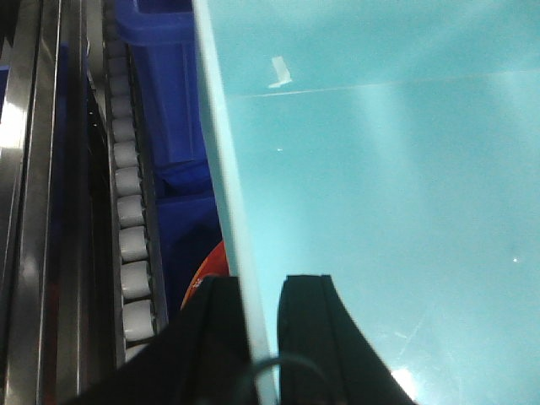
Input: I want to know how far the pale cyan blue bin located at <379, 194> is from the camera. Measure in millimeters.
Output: 223
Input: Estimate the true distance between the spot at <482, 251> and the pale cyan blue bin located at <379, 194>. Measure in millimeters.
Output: 61
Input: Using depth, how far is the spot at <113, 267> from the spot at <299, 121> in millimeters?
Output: 230
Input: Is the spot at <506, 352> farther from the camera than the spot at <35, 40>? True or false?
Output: False
